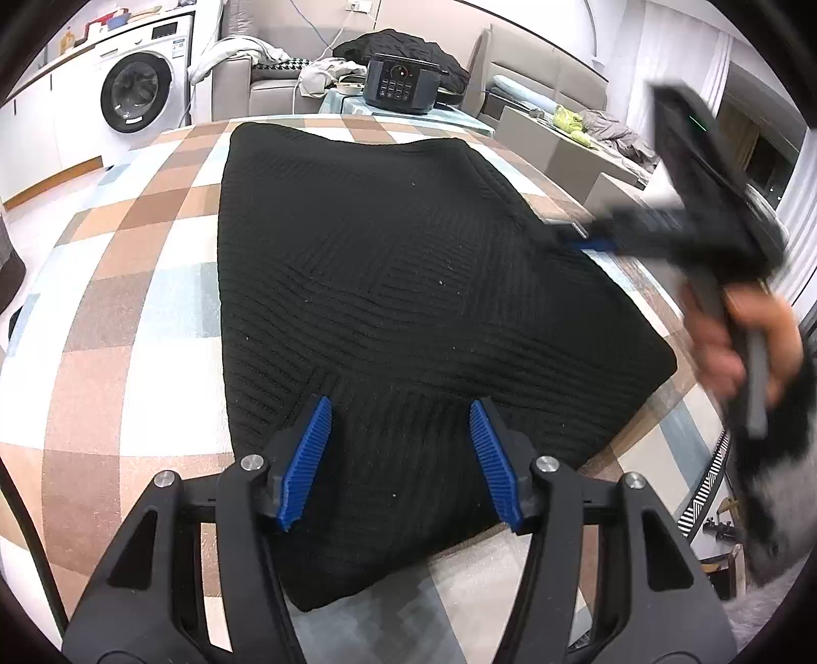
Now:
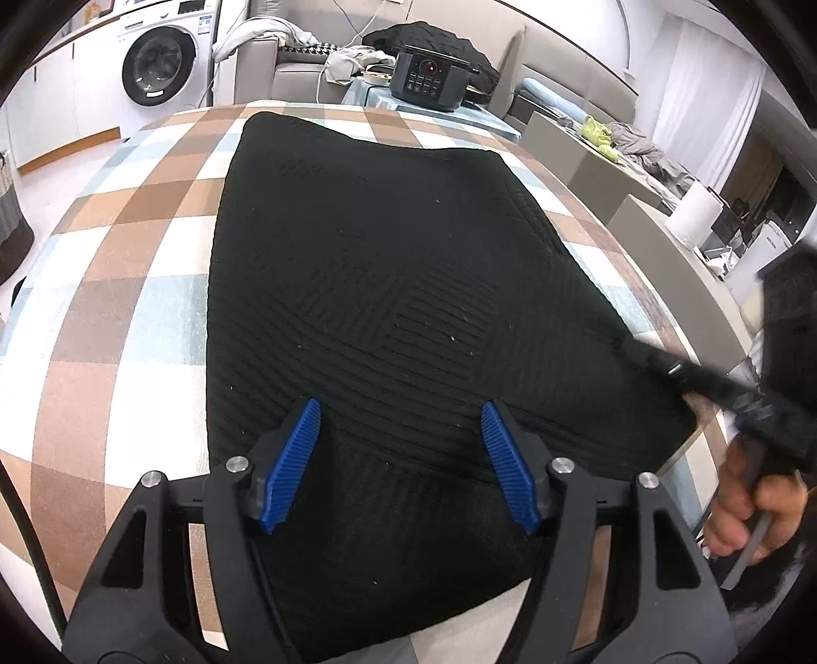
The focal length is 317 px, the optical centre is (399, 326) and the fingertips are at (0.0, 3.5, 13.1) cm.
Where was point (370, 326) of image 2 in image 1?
[368, 278]
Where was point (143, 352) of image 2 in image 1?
[156, 332]
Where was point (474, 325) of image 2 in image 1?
[458, 273]
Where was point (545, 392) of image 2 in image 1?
[530, 317]
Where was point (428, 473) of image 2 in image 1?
[431, 394]
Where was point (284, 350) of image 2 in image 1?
[294, 305]
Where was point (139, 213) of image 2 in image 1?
[140, 219]
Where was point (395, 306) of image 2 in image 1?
[388, 261]
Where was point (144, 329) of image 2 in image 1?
[157, 313]
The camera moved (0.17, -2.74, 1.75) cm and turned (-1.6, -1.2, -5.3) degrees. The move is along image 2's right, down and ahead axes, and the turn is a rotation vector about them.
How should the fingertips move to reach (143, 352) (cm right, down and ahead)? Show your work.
Same point in image 1: (156, 332)
Lens distortion: too large to triangulate
Depth ≈ 12.9 cm
Right of the camera ≈ -13.8 cm
Down from the camera ≈ 1.4 cm
Offset = (right, down, depth) − fingertips = (-13.8, 1.4, 12.9) − (0.0, 3.5, 13.1) = (-13.8, -2.1, -0.2) cm
Between the fingers? no
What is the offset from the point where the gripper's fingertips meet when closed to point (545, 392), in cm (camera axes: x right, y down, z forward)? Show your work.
Same point in image 1: (530, 317)
Lens distortion: too large to triangulate
Depth ≈ 14.6 cm
Right of the camera ≈ 7.4 cm
Down from the camera ≈ 3.3 cm
Offset = (right, down, depth) − fingertips = (7.4, 3.3, 14.6) − (0.0, 3.5, 13.1) = (7.4, -0.2, 1.5) cm
Between the fingers? no
